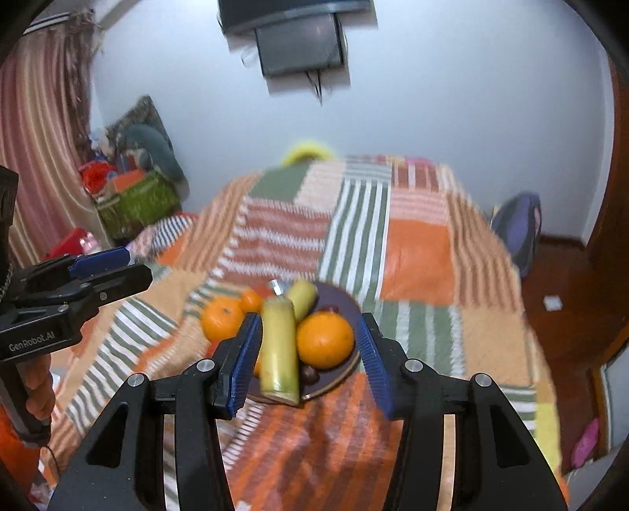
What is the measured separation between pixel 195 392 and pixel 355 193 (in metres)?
0.49

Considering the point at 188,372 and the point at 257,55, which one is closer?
the point at 188,372

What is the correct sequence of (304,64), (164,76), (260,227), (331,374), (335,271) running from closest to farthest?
(331,374), (335,271), (260,227), (304,64), (164,76)

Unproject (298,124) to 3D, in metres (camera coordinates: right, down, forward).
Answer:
(-0.044, -0.702, 1.108)

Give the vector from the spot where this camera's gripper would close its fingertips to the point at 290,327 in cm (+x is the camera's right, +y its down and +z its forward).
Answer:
(-1.9, 3.3, 11.8)

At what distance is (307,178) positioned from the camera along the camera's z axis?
53.3 cm

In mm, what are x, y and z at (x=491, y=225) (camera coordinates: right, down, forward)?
(1032, -199, 1068)

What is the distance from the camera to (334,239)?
42.6 cm

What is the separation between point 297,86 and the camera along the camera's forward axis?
973mm

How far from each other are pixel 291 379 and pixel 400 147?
3.921 feet

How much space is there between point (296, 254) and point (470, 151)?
1.16m

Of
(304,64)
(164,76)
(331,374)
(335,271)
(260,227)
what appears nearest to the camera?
(331,374)

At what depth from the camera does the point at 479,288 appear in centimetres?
30.5

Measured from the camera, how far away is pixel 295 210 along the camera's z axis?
47.6 cm

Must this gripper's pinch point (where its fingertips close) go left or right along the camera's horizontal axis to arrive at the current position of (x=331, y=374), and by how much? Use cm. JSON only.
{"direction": "right", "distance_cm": 2.4}

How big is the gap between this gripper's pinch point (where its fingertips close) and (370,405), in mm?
146

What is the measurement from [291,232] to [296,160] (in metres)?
0.93

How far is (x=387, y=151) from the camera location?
43.19 inches

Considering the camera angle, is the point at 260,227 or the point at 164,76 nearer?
the point at 260,227

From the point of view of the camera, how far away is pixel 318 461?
0.17m

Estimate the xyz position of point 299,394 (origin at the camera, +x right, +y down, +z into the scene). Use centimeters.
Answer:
(-0.7, 12.6, 20.5)

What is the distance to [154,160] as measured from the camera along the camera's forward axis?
122.9 cm

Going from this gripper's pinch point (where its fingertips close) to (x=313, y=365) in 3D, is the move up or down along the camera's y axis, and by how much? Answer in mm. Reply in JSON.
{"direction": "down", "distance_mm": 73}

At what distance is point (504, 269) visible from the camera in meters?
0.32

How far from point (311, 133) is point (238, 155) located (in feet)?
1.49

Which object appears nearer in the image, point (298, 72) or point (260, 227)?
point (260, 227)

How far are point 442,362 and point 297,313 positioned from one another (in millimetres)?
185
